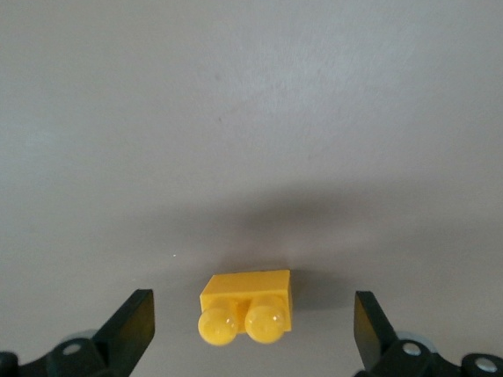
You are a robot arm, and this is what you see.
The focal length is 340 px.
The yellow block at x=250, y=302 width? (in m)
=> 0.061
